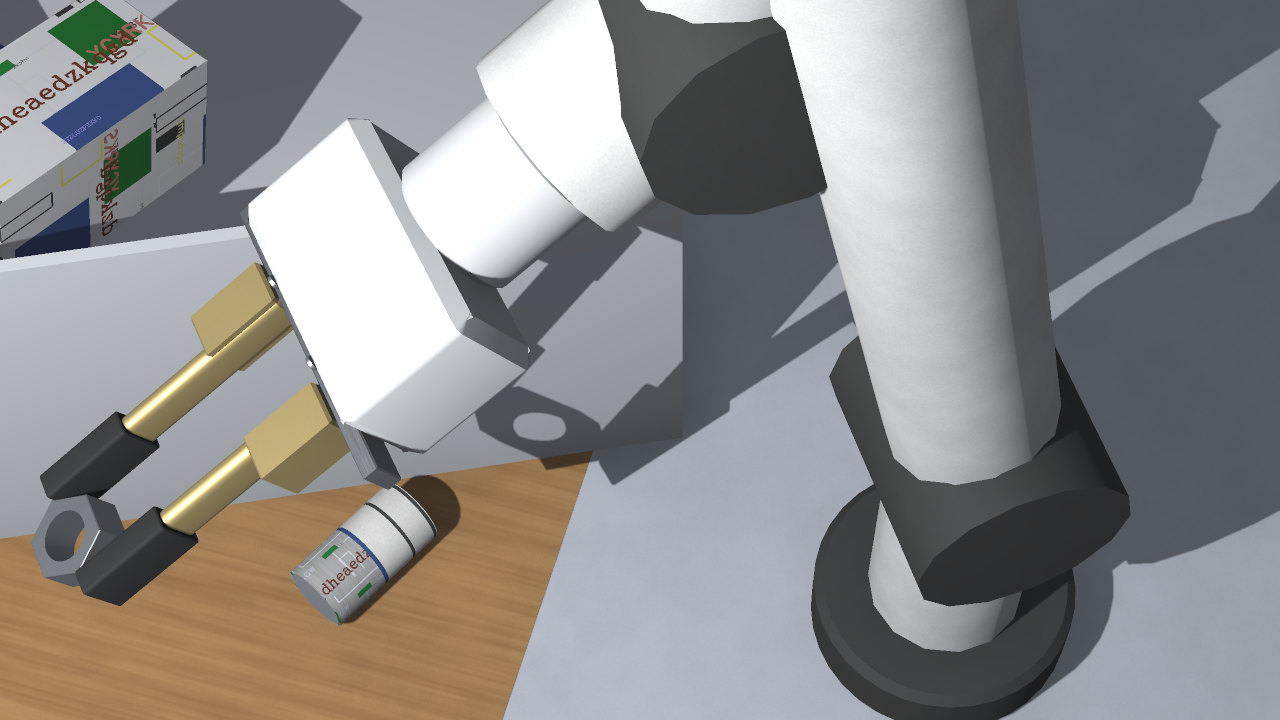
[request] More than 1m between the camera and the nut at (x=65, y=533)?
[reply] no
[request] Let me know the depth of the battery at (x=364, y=553). Use m. Leave out the unit.
[reply] 1.050
[request] Need to know if the surface at (x=929, y=471) is further from the camera than the surface at (x=16, y=33).
[reply] no
[request] The surface at (x=320, y=113) is it farther from camera than the surface at (x=330, y=188)?
[reply] yes
[request] Depth-wise, which is further back, the surface at (x=966, y=714) or the surface at (x=1092, y=193)?
[reply] surface at (x=1092, y=193)
[request] What's the distance between the nut at (x=65, y=533) and the battery at (x=364, y=553), in m? Leave out the unit.
[reply] 0.296
[request] Say whether the surface at (x=410, y=505) is located less than 0.4m from the camera that shot this.
[reply] no
